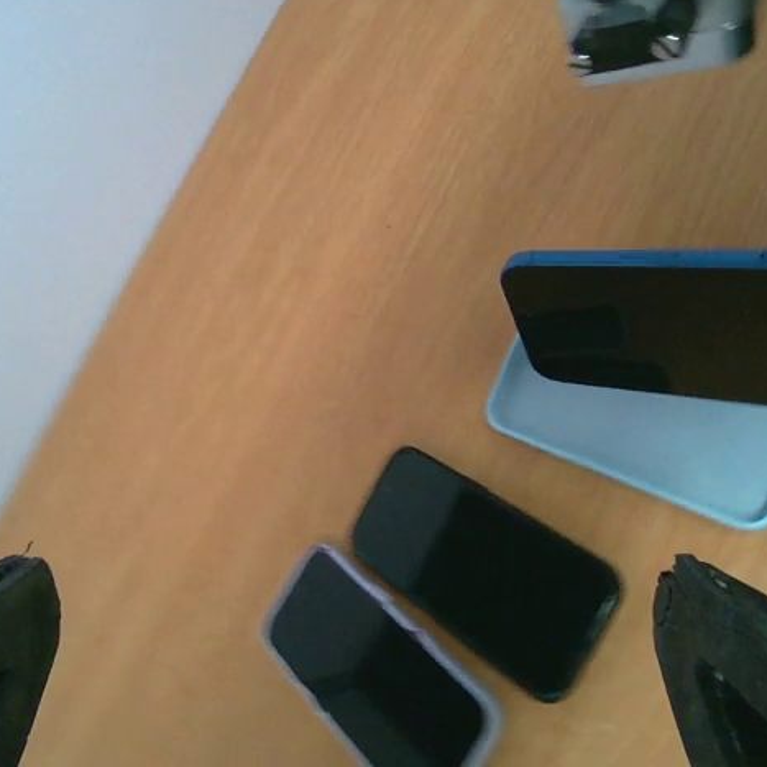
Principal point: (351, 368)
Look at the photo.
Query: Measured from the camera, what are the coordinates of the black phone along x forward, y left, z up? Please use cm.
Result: (34.0, -7.4, -10.7)
